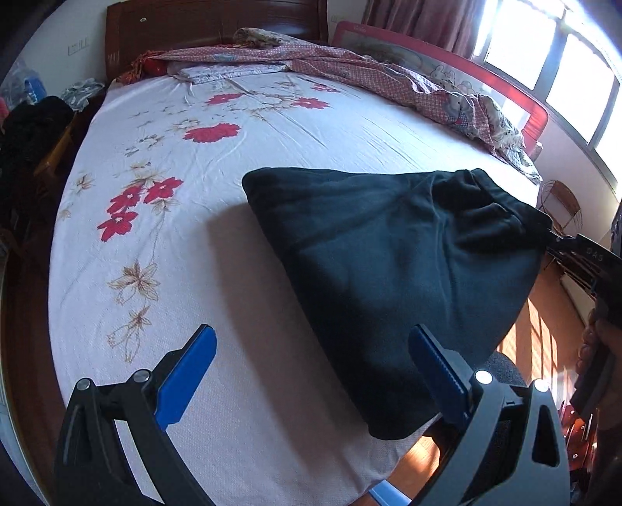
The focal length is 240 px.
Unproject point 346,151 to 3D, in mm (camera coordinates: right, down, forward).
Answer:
(63, -188, 380)

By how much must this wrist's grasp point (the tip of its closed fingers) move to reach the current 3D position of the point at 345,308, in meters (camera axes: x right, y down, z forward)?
(0.024, -0.003, 0.028)

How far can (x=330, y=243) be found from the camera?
0.187 meters

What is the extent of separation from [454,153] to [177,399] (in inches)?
28.37

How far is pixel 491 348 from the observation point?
149mm

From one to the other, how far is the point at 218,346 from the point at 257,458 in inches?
3.68

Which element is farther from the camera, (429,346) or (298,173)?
(298,173)

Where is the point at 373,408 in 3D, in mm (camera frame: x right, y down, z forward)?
(41, 95, 129)

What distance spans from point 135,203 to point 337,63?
1015mm

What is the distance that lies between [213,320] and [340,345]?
0.104 meters

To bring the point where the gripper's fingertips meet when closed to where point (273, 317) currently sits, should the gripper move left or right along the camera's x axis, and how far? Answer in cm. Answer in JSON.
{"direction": "left", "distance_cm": 3.0}

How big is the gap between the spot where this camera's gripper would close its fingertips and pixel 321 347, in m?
0.064

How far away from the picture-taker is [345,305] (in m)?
0.159

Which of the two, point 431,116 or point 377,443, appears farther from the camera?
point 431,116

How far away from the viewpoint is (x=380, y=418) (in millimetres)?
125

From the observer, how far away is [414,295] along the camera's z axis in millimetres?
167

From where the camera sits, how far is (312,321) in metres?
0.171

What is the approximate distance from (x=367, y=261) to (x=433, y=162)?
0.407m

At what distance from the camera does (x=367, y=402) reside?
13.3 cm

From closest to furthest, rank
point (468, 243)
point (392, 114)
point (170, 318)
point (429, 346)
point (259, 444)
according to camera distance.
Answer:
point (429, 346), point (259, 444), point (170, 318), point (468, 243), point (392, 114)

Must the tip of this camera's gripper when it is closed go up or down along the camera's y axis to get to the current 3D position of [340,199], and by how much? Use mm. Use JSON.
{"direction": "up", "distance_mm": 92}

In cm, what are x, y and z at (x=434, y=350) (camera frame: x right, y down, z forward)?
(5.2, 3.8, 8.7)

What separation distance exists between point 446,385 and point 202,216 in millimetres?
261

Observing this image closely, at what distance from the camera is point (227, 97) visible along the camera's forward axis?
1.681 ft

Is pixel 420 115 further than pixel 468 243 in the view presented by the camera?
Yes

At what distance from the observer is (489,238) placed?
20.5 cm

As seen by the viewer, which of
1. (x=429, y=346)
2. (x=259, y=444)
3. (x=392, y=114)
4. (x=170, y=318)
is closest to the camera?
(x=429, y=346)
